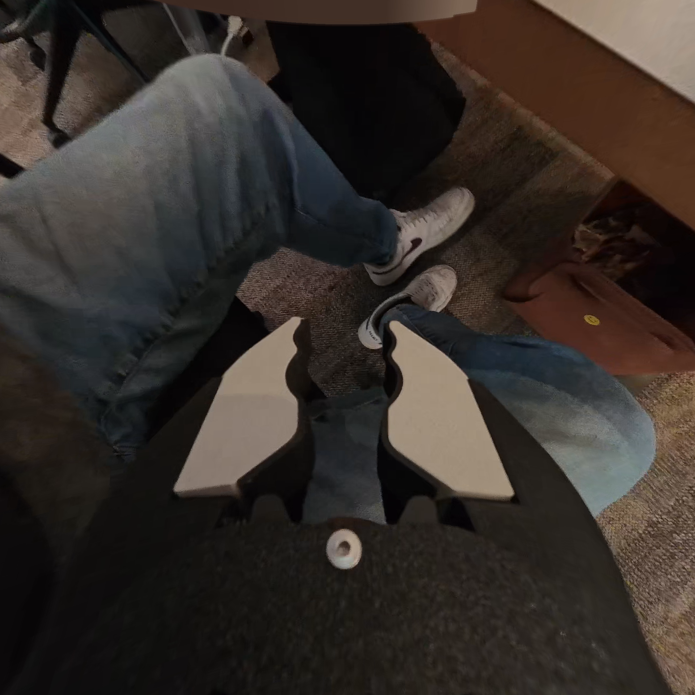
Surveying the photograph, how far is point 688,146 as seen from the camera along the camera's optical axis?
0.10 metres

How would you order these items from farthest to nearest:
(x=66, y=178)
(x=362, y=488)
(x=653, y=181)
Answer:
(x=66, y=178), (x=362, y=488), (x=653, y=181)

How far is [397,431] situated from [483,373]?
173 millimetres

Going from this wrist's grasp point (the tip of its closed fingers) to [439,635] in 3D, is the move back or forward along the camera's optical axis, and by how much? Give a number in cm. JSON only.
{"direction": "back", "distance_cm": 10.2}

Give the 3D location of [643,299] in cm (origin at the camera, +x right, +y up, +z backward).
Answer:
(65.6, 10.6, -64.5)

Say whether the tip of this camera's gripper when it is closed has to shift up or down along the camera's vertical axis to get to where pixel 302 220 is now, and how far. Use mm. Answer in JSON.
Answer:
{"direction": "up", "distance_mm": 142}

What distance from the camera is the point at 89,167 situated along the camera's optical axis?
22.4 centimetres

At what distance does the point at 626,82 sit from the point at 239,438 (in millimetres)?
173

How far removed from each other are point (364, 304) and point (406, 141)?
0.40m

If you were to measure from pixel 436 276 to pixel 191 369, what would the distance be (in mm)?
605

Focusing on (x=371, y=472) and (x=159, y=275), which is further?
(x=159, y=275)

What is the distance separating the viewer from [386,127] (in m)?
0.66

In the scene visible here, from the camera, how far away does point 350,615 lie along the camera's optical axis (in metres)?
0.04

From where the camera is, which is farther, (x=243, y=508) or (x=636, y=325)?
(x=636, y=325)

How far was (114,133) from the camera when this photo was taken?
0.23 m

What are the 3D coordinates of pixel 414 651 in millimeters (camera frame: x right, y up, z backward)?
(9, -41, -39)

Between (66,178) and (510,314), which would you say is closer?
(66,178)

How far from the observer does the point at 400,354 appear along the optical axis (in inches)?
4.07

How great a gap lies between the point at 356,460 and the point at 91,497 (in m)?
0.16

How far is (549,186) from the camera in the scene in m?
0.78

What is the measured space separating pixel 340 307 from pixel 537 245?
539 millimetres

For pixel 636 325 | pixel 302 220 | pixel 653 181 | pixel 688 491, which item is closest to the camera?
pixel 653 181

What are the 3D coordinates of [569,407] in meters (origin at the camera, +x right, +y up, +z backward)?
(0.147, -0.040, -0.193)

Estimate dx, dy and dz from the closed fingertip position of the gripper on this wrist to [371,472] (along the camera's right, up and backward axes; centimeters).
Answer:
(1.7, -9.5, -5.4)

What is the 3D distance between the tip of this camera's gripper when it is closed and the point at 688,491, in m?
0.95

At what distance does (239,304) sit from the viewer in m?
0.41

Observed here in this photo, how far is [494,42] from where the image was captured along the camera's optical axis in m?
0.12
